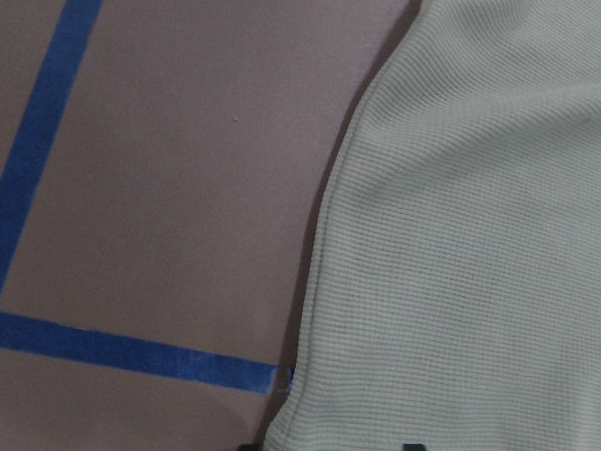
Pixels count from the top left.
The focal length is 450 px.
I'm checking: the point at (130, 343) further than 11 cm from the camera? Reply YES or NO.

YES

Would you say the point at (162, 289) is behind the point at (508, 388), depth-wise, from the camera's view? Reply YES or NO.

NO

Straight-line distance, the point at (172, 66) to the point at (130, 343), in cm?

Just about 9.2 cm.

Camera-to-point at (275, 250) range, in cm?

Estimated at 15.9 cm.

